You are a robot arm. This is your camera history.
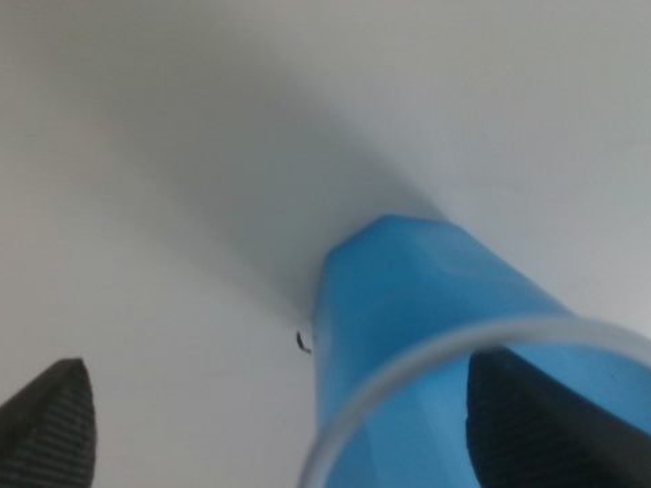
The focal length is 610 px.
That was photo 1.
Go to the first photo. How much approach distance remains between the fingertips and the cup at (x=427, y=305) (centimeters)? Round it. 4
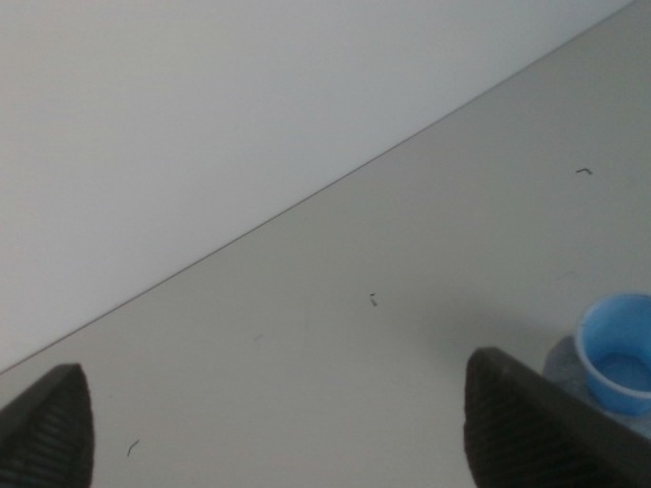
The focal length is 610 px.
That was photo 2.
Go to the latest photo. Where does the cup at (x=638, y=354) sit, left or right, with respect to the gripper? right
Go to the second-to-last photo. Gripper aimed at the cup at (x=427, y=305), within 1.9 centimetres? no
